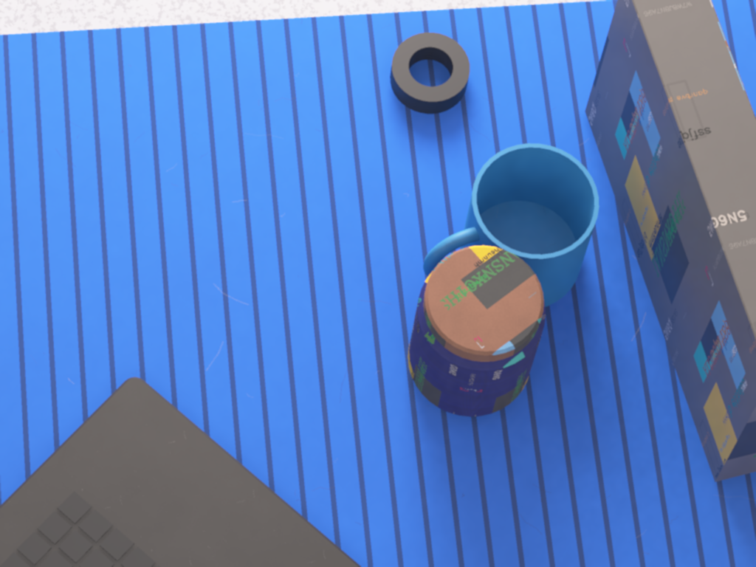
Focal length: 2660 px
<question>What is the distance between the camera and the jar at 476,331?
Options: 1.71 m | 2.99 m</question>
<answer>1.71 m</answer>
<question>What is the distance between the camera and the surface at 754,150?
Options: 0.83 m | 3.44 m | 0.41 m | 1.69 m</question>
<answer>1.69 m</answer>
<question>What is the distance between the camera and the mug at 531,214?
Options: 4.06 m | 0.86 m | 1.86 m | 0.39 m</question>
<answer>1.86 m</answer>
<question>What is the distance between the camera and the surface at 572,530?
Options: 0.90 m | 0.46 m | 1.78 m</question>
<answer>1.78 m</answer>
